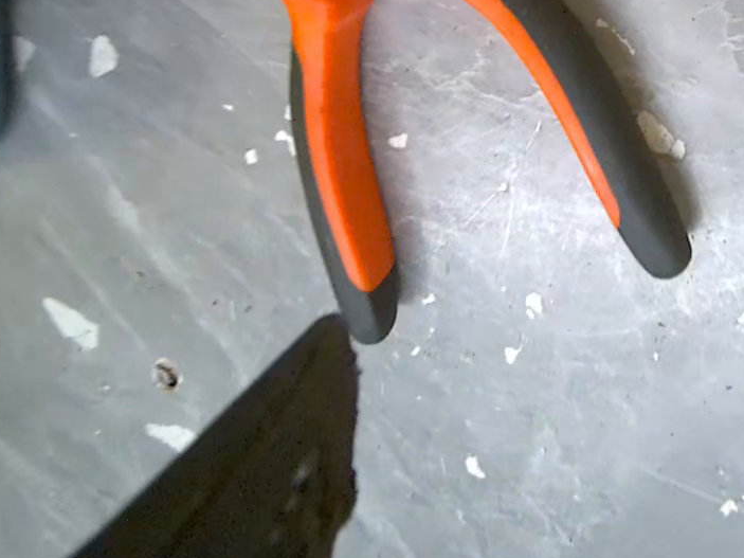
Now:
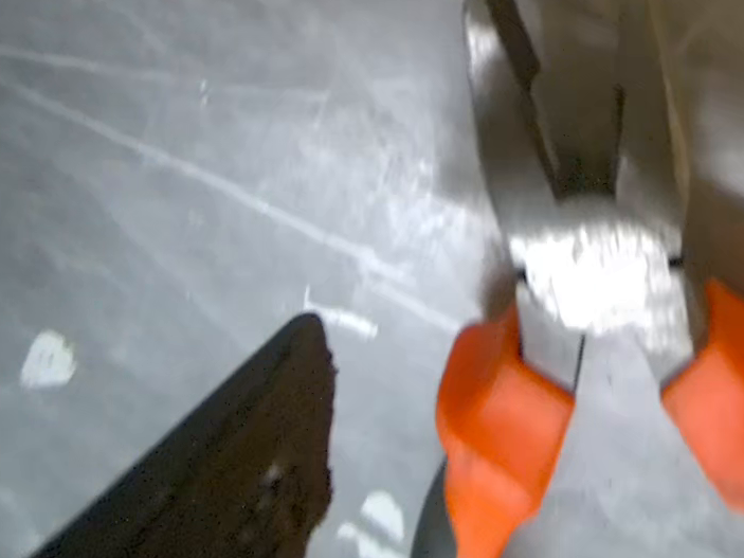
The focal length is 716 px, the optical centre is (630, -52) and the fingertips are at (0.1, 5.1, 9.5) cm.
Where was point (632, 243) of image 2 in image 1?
out of view
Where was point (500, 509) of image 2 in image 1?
[310, 14]
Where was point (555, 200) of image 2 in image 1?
out of view
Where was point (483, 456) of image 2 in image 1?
out of view
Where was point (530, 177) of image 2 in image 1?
out of view
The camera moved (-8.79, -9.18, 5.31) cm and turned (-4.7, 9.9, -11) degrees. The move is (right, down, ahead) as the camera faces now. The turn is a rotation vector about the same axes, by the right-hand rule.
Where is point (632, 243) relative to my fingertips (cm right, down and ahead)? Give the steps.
Match in image 1: out of view, so can't triangulate
Estimated depth ≈ 9.9 cm
Right of the camera ≈ 0.0 cm
Down from the camera ≈ 3.8 cm
From the fingertips = (right, down, depth) - fingertips = (0.0, 3.8, 9.9) - (0.1, 5.1, 9.5) = (-0.1, -1.3, 0.4) cm
Between the fingers? maybe
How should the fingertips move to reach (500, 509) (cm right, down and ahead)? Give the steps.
Match in image 1: (310, 14)
Lens distortion: small
Corrected for the turn = (310, 14) rotated by (4.7, -9.9, 11) degrees = (147, -122)
Disparity in y = -122 - 509 = -631 px
Pixels from centre = -122 - (-52) = -70 px
Depth = (focal length × move down - pixels from centre × move ahead) / disparity = (716 × (-9.18) - (-70) × 5.31) / (-631) = (-6572.88 - (-371.7)) / (-631) = -6201.18 / (-631) = 9.8 cm
Right of the camera ≈ -1.8 cm
Down from the camera ≈ 7.2 cm
From the fingertips = (right, down, depth) - fingertips = (-1.8, 7.2, 9.8) - (0.1, 5.1, 9.5) = (-1.9, 2.1, 0.3) cm
Between the fingers? no
